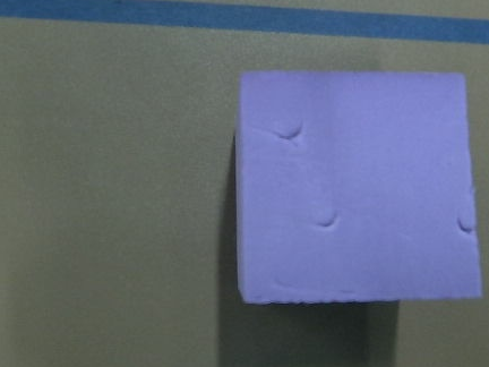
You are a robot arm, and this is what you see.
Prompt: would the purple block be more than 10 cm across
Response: No.

